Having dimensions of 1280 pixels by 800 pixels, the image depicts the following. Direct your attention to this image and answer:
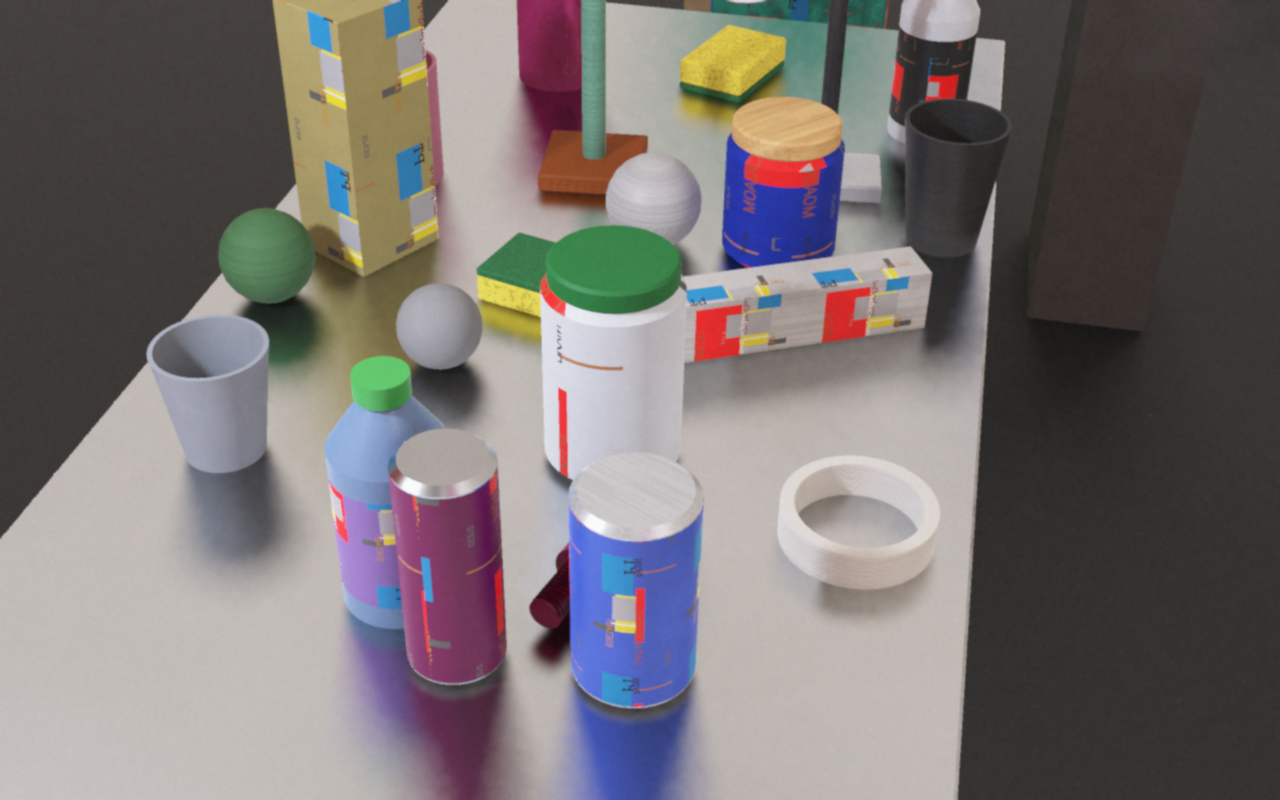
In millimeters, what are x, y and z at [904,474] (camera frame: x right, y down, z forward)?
(157, 44, 928)

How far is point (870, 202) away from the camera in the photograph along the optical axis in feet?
4.088

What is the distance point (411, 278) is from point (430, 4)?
255.4 cm

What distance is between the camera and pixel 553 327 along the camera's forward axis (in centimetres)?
89.5

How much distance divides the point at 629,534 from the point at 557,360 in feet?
0.642

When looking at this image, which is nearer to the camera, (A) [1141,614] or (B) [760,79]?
(B) [760,79]

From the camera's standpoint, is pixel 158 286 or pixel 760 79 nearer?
pixel 760 79

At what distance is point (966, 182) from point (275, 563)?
1.855ft

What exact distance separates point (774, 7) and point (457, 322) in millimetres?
1685

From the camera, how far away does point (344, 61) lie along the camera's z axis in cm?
104.8

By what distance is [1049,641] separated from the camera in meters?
1.923

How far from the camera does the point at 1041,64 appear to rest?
10.911ft

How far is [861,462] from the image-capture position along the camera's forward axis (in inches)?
36.88

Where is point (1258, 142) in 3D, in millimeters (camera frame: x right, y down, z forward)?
(1204, -501, 3040)

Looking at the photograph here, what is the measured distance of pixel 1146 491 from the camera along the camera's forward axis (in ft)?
7.096

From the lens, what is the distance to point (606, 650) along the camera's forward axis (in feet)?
2.563

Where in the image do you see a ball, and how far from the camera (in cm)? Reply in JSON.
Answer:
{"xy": [655, 196], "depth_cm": 113.5}

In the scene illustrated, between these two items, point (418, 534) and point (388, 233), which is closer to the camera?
point (418, 534)
